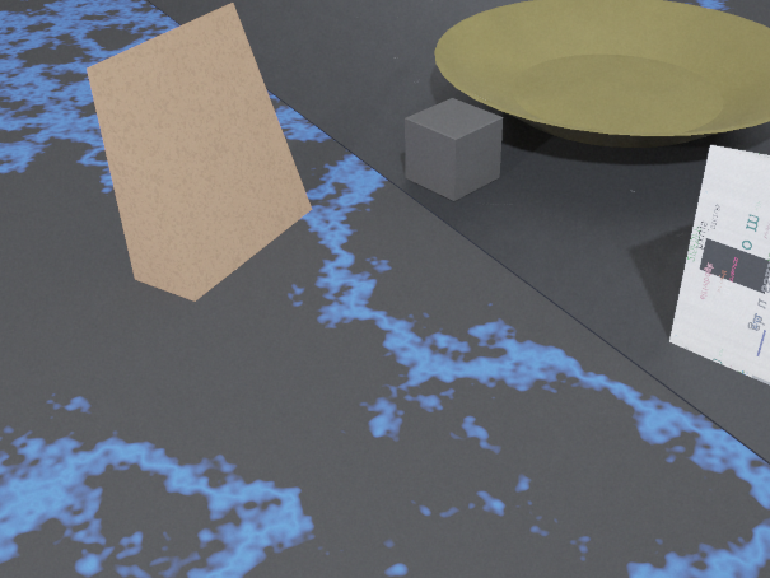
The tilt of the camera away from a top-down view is 55 deg.
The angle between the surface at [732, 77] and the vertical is 68 deg.
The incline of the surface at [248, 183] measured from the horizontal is 71 deg.
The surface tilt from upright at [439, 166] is 0 deg.
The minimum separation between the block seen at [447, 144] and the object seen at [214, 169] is 48 mm.
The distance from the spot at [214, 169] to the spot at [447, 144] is 100 mm.
